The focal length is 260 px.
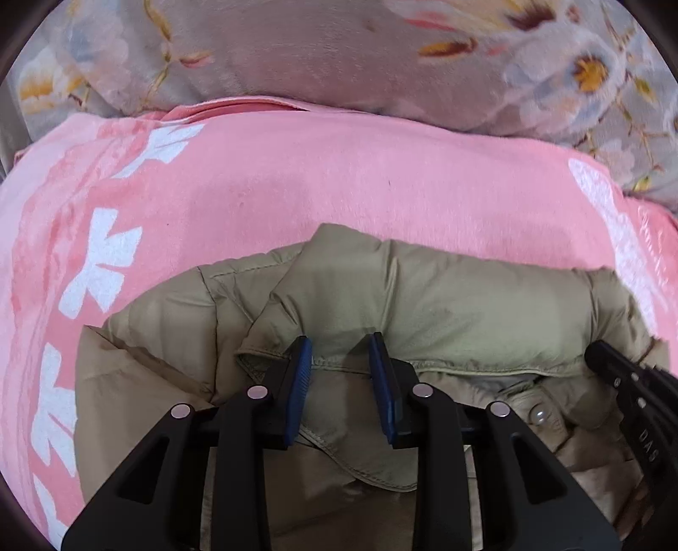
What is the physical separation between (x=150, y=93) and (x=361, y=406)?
0.409 metres

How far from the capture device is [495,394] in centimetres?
10.5

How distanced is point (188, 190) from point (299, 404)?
0.625 feet

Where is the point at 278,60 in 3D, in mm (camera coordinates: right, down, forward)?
(-62, -220, 195)

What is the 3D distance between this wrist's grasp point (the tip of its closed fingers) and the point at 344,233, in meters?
0.058

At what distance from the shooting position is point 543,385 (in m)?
0.098

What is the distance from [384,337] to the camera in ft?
0.378

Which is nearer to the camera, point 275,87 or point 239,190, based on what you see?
point 239,190

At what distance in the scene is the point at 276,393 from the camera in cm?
7.7

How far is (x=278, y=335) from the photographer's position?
0.354 ft

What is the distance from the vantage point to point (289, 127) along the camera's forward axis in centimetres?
22.7

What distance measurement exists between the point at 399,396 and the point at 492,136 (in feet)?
1.154

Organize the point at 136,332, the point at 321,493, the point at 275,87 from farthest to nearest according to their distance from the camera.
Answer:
the point at 275,87, the point at 136,332, the point at 321,493

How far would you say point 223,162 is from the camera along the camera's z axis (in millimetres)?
198

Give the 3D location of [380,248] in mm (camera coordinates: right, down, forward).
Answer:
(22, -14, 135)

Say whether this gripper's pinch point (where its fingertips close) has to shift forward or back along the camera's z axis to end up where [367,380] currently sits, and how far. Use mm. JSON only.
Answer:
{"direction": "back", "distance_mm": 24}

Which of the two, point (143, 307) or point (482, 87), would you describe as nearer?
point (143, 307)

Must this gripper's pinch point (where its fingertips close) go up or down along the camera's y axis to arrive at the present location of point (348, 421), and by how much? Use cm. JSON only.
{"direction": "down", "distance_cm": 2.5}

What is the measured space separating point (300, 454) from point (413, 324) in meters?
0.074

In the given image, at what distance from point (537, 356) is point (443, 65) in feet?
0.844

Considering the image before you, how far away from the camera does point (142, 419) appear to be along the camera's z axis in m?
0.072

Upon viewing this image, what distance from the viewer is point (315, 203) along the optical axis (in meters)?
0.177

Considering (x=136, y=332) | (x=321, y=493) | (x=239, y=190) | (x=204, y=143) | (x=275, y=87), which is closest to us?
(x=321, y=493)

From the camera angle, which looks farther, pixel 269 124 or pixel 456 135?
pixel 456 135

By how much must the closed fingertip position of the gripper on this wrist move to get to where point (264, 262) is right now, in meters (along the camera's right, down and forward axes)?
(-0.041, -0.042, 0.009)

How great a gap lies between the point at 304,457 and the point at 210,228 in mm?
157

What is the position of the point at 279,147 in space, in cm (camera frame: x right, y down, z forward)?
(-5.3, -11.3, 20.8)
